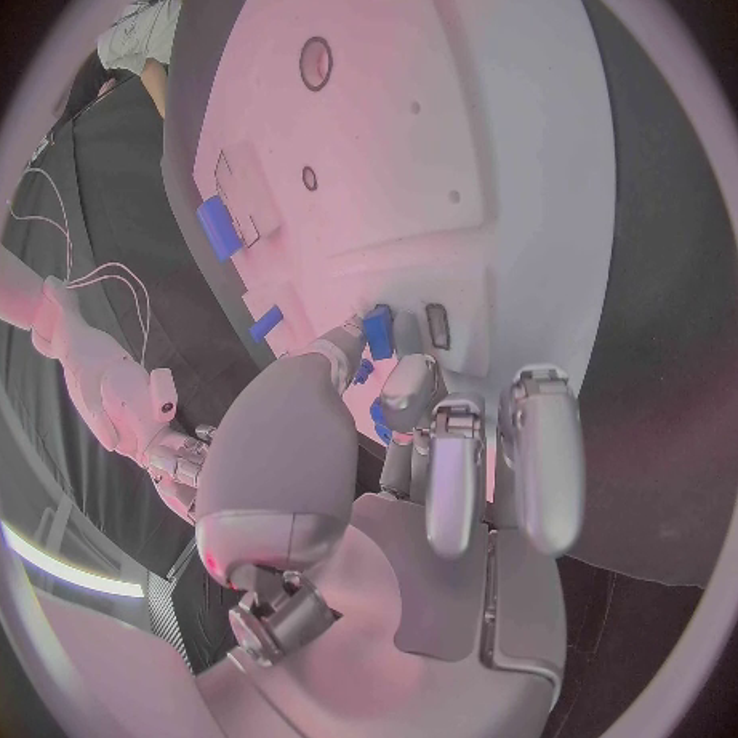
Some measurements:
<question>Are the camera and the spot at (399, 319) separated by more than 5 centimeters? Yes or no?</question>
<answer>yes</answer>
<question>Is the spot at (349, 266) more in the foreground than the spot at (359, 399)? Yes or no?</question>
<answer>yes</answer>
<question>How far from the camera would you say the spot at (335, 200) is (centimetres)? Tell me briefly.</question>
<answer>That's 10.5 centimeters.</answer>
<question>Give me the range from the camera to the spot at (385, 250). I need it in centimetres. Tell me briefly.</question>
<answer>It's 11.4 centimeters away.</answer>
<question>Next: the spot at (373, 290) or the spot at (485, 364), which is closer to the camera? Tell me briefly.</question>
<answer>The spot at (485, 364).</answer>
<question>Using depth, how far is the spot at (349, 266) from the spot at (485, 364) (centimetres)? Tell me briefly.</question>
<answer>9.6 centimeters or so.</answer>
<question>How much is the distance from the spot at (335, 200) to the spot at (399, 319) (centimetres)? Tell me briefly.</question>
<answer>Just about 6.4 centimeters.</answer>
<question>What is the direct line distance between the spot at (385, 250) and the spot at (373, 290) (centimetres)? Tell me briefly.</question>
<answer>The distance is about 2.2 centimeters.</answer>
